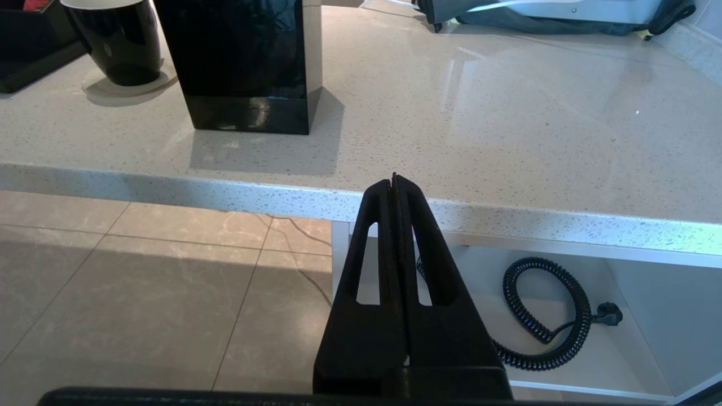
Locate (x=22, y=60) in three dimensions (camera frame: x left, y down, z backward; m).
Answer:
(0.471, -0.196, -0.488)

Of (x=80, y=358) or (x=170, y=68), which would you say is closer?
(x=170, y=68)

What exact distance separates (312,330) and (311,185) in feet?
2.622

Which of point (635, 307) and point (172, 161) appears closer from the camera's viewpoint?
point (172, 161)

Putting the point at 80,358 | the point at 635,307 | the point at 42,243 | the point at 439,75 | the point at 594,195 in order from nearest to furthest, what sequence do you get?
the point at 594,195, the point at 439,75, the point at 635,307, the point at 80,358, the point at 42,243

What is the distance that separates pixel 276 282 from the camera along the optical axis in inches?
43.96

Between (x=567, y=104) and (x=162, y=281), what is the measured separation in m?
1.166

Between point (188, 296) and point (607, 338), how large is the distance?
1.052 m

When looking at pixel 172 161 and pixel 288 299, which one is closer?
pixel 172 161

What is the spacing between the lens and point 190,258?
1174 mm

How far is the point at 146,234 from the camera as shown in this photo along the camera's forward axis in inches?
48.63

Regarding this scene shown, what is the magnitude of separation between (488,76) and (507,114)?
0.316 feet

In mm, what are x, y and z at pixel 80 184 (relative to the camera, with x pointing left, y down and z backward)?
(264, -18, -330)

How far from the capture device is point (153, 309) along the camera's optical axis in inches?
41.56

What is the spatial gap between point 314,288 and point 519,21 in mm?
857

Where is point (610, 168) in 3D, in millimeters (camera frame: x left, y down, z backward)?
(-232, -33, -342)

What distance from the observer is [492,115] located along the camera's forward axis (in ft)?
1.336

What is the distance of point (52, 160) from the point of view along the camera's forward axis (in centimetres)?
33.7

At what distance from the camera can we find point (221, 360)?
37.84 inches

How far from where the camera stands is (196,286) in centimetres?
110.7

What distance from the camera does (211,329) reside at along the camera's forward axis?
3.333ft

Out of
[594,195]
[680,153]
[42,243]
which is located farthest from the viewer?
[42,243]

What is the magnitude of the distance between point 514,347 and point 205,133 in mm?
507
